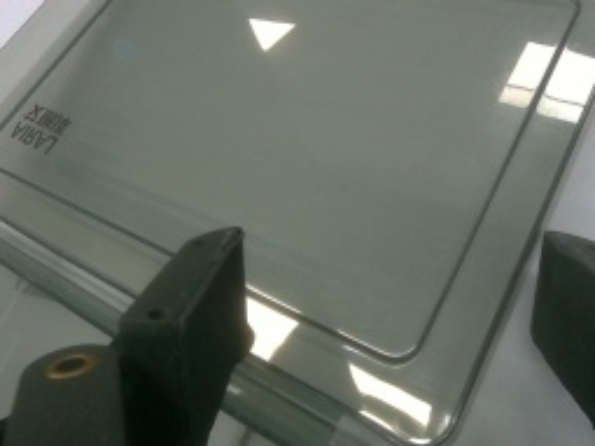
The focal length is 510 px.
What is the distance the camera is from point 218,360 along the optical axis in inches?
3.25

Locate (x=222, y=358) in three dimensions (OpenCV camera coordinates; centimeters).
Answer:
(-1.2, 2.2, 8.5)

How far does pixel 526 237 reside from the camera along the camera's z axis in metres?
0.11

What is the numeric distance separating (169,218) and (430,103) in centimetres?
8.4

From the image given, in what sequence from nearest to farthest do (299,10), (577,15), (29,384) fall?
(29,384) < (577,15) < (299,10)

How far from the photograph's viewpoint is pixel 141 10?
0.20 meters

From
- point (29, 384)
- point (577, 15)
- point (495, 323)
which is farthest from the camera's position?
point (577, 15)

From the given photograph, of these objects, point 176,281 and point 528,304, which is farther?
point 528,304

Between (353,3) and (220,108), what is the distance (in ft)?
0.18

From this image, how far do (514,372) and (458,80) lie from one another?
0.08 meters

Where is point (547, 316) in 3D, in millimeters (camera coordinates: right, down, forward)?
(45, 17, 87)

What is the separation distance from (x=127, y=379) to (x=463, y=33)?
0.12 m

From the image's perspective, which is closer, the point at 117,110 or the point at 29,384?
the point at 29,384

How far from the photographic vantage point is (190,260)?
0.09m

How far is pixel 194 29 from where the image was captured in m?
0.19

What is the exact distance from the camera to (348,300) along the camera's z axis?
12.6cm

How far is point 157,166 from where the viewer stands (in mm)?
168

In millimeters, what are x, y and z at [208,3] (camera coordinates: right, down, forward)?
(-32, -80, 189)

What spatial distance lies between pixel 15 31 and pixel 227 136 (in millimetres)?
154

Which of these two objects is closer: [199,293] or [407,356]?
[199,293]

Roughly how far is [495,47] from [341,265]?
0.07 meters

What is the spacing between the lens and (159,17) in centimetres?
19.7

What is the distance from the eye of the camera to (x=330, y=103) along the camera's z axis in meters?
0.15
